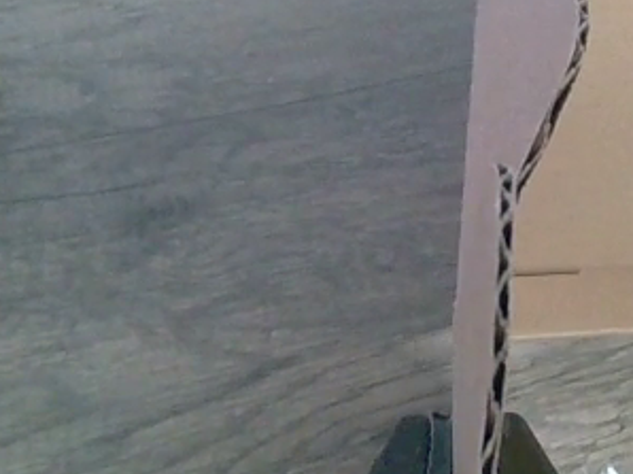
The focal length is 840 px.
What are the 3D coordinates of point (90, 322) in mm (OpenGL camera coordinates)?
(-93, -35, -375)

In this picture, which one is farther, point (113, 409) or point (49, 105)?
point (49, 105)

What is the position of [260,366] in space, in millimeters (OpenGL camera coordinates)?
(-22, -53, -358)

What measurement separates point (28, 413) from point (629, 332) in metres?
0.248

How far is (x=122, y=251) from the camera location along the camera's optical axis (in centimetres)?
39.1

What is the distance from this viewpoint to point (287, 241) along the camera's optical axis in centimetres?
38.6

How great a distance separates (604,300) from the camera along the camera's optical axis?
327mm

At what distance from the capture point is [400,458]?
0.082 m

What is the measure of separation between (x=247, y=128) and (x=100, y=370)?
132mm

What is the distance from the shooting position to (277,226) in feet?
1.280

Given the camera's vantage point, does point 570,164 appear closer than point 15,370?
Yes

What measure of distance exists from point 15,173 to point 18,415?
118mm

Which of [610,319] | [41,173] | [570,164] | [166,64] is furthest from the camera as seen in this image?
[166,64]

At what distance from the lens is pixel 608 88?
254 mm

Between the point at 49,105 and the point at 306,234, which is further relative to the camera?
the point at 49,105

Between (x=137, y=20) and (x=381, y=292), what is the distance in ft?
0.684

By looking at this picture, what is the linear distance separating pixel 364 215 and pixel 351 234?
1.1 centimetres

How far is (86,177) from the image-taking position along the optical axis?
1.353 feet

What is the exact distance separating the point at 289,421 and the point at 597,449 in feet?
0.406

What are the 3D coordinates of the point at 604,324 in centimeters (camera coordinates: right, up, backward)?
(11.6, -3.5, -32.6)

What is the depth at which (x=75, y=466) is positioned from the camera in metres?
0.346

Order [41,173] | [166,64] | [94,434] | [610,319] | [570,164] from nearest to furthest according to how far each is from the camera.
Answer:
[570,164]
[610,319]
[94,434]
[41,173]
[166,64]

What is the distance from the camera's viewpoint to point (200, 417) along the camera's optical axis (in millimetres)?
351
